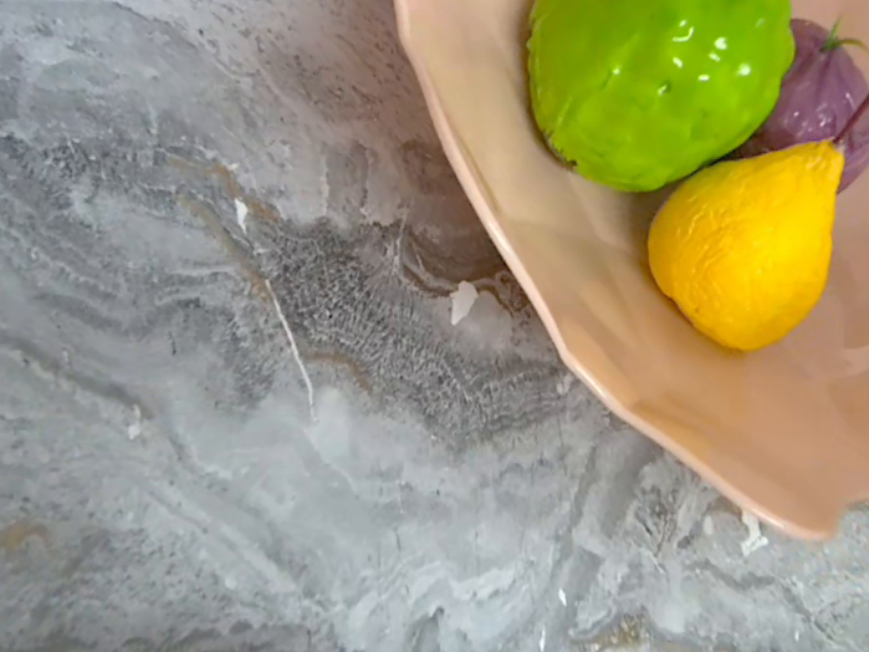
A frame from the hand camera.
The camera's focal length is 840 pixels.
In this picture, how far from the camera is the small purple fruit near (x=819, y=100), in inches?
10.2 in

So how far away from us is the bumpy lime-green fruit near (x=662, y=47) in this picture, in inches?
8.4 in

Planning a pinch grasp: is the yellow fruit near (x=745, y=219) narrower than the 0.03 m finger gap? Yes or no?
No

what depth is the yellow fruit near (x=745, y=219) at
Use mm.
230 mm

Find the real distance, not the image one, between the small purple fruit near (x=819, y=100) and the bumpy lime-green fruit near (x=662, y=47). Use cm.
7.1 cm

